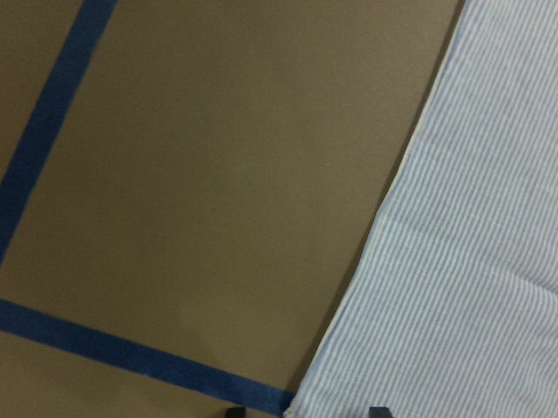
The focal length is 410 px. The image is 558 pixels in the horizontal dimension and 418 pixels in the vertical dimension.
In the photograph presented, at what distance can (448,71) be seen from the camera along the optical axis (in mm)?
162

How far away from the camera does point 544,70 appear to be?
0.562 feet

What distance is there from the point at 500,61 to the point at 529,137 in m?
0.034

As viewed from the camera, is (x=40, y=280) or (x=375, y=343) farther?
(x=375, y=343)

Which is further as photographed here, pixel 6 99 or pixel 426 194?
pixel 426 194

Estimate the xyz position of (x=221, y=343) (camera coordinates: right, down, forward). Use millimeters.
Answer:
(-21, 48, 146)

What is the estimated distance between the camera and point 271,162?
15.0 centimetres

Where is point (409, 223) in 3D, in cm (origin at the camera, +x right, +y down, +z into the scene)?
(5.1, 0.5, 15.9)

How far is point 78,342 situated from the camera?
0.137 meters

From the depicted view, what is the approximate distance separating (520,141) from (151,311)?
0.161 m

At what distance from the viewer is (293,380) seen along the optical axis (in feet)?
0.497

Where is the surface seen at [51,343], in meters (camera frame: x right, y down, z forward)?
(-0.076, 0.044, 0.136)

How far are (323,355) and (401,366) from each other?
32 mm

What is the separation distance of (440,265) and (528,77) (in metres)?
0.088

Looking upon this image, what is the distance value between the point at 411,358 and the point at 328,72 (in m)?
0.115

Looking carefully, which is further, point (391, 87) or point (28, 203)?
point (391, 87)

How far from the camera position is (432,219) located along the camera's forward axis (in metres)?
0.161

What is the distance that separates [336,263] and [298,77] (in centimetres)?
7.2

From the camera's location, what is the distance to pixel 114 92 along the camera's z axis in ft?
0.459

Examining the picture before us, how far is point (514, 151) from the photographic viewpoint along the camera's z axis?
168mm

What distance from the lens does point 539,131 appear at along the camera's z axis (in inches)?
6.70
